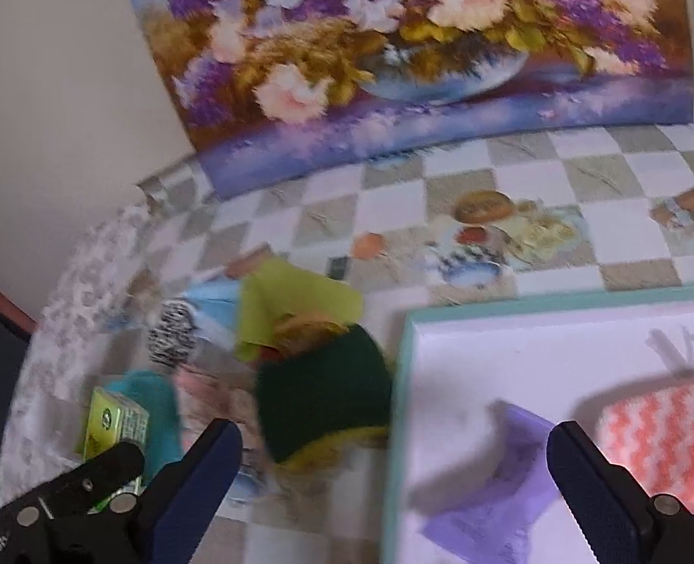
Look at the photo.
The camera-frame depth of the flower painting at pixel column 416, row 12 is 30.4 cm.
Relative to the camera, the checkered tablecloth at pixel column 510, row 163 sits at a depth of 33.4 cm.
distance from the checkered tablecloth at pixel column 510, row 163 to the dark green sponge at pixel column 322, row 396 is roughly 27.0 cm
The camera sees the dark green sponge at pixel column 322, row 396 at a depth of 24.5 cm.
